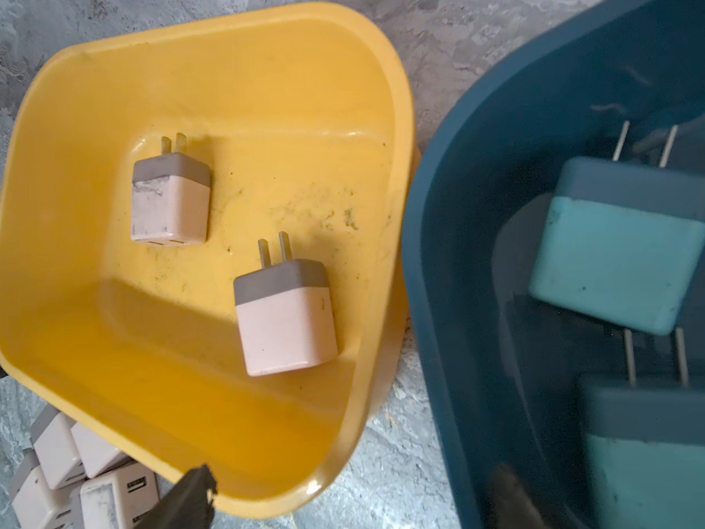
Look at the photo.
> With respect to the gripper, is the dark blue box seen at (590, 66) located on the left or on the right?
right
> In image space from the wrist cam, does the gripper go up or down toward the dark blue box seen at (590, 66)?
up
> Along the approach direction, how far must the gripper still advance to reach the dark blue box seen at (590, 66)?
~2.2 in
